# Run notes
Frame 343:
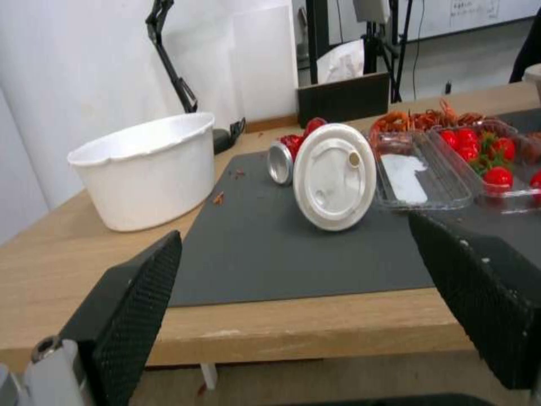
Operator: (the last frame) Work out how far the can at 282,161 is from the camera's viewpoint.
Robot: I'd estimate 43.1 centimetres.
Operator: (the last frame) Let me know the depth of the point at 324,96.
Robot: Looks like 68.9 centimetres.
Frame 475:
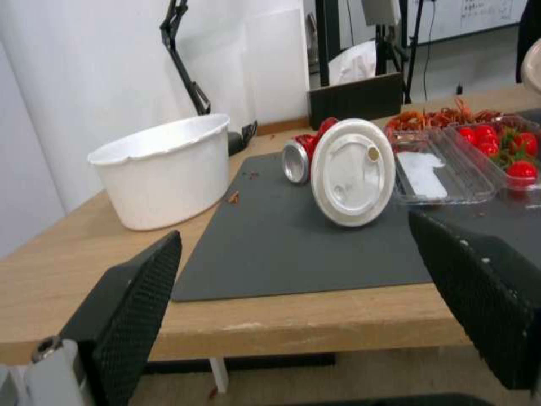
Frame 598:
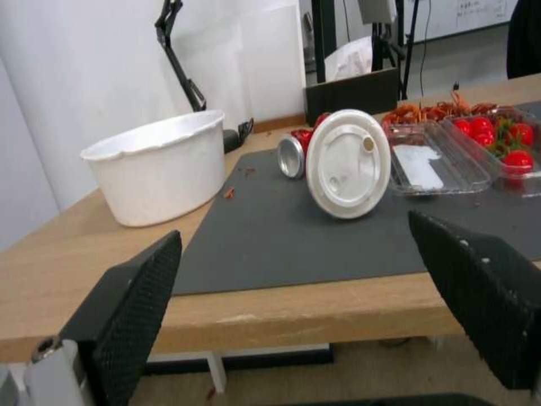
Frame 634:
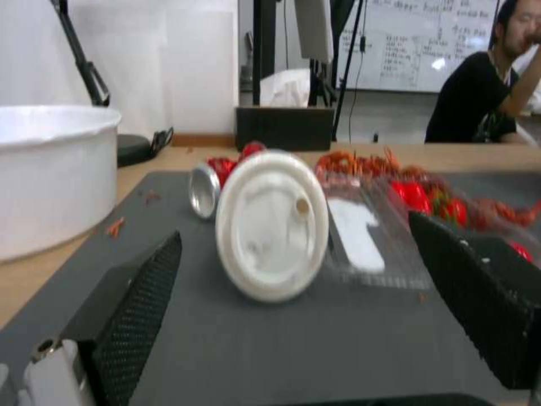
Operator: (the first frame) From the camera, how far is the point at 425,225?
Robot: Depth: 10.7 centimetres.
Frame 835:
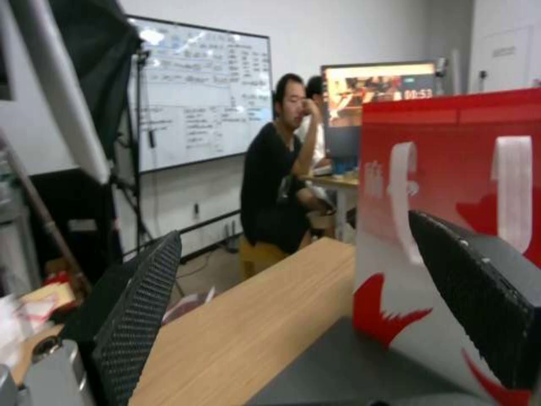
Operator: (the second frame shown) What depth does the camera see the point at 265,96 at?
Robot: The camera is 77.6 centimetres from the point at 265,96.
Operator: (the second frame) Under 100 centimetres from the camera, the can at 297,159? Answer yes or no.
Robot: Yes.
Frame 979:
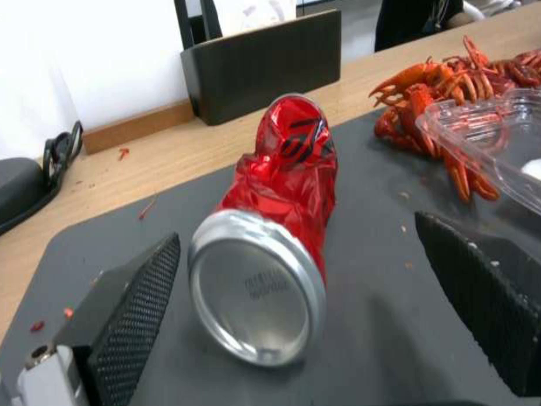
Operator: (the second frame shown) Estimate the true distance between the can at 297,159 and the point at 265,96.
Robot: Looks like 39.2 centimetres.
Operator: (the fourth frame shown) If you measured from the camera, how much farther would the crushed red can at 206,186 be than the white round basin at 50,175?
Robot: 7.0 centimetres, approximately.
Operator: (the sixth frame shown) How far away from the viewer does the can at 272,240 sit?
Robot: I'd say 10.4 centimetres.
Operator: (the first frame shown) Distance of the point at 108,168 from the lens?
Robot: The point at 108,168 sits about 35.9 centimetres away.
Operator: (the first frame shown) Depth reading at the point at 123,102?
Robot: It's roughly 85.9 centimetres from the lens.
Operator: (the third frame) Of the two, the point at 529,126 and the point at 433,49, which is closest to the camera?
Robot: The point at 529,126, I think.
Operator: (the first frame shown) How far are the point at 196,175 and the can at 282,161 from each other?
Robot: Best guess: 13.4 centimetres.
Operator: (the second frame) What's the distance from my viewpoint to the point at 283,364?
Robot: I'd estimate 116.1 centimetres.
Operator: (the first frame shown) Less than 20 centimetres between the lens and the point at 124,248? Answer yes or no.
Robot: No.
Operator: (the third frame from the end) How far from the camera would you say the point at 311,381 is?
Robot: The depth is 17.0 centimetres.
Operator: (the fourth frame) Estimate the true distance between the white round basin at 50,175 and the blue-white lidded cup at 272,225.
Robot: Straight line: 21.9 centimetres.
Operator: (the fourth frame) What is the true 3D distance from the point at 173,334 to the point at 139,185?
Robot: ~29.5 centimetres
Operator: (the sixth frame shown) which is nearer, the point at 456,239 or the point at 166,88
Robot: the point at 456,239
